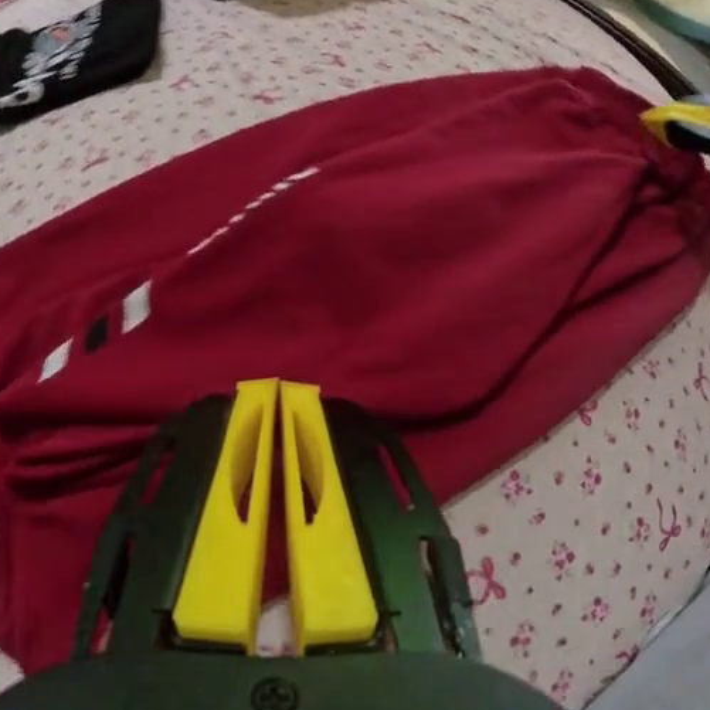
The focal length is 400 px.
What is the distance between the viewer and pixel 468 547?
0.579ft

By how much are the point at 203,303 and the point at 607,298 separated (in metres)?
0.24

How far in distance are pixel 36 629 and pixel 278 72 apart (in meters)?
0.42

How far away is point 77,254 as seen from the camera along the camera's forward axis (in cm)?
19.8

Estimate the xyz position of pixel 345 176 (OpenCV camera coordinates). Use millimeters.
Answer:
(-3, -97, 209)

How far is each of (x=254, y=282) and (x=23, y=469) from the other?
0.497 ft

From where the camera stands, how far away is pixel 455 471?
0.589 ft

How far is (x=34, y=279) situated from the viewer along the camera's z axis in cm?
19.0

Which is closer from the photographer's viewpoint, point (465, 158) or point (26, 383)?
point (26, 383)

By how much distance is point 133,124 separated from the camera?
0.834ft

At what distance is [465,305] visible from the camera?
0.664ft

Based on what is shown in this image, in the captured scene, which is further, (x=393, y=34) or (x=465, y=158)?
(x=393, y=34)

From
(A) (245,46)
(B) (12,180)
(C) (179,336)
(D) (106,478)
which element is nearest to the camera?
(D) (106,478)

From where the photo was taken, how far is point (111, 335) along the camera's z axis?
0.586ft

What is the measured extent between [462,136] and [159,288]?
0.22m

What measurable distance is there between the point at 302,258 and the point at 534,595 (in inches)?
8.14

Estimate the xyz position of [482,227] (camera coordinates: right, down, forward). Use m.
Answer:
(0.074, -0.072, 0.220)

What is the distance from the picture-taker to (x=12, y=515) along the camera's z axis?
141mm

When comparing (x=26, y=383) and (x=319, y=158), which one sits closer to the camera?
(x=26, y=383)

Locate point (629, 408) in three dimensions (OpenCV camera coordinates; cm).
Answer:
(16.8, 2.9, 21.4)

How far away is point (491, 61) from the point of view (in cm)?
32.9

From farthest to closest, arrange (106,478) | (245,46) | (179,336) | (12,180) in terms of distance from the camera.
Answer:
(245,46)
(12,180)
(179,336)
(106,478)

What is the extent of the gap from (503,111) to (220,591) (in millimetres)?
346
